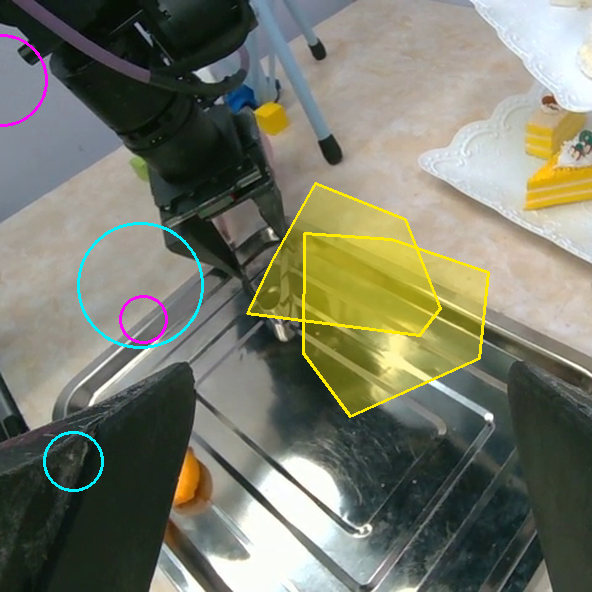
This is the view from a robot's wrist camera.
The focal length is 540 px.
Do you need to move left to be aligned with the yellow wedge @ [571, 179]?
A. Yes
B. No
B. No
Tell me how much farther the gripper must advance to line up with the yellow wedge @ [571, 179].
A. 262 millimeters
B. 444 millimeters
A. 262 millimeters
